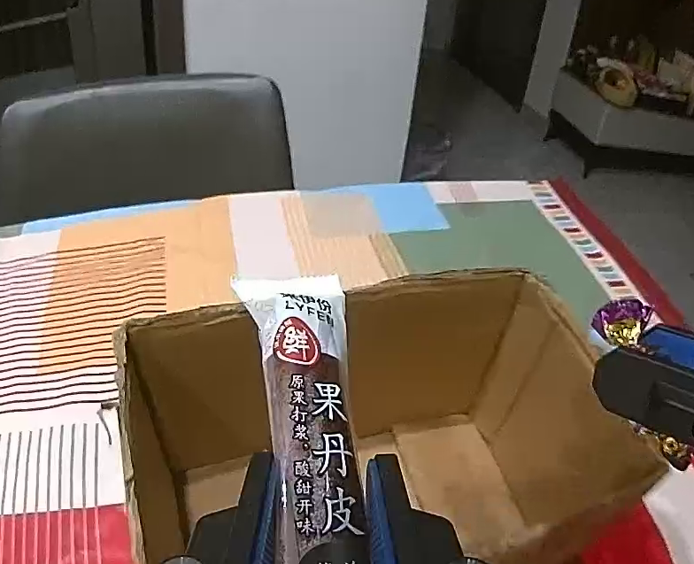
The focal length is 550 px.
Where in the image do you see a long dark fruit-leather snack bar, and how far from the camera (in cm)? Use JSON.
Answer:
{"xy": [317, 439], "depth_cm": 11.4}

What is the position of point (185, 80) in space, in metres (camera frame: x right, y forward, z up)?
(-0.195, 0.618, 0.252)

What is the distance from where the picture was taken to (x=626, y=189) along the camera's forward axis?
7.565 feet

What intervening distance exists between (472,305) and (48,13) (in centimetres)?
323.8

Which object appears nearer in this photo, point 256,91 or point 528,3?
point 256,91

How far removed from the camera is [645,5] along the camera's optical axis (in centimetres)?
209.5

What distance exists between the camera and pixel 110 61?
4.341 ft

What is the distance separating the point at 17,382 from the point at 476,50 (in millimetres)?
3323

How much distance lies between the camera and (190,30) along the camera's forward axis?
1.158 meters

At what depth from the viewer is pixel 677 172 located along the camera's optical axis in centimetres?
257.4

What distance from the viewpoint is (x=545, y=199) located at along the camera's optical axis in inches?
26.57

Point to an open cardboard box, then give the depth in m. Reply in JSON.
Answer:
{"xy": [551, 404], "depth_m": 0.305}

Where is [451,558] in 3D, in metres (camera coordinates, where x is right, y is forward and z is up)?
(0.018, 0.082, -0.046)

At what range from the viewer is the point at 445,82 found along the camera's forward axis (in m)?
3.004

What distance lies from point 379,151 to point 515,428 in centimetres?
128.2

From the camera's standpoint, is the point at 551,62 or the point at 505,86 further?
the point at 505,86

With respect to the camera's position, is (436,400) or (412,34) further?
(412,34)

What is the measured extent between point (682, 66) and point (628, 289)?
2.336 meters

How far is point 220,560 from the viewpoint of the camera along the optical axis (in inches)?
3.16

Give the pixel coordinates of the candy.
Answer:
(622, 321)
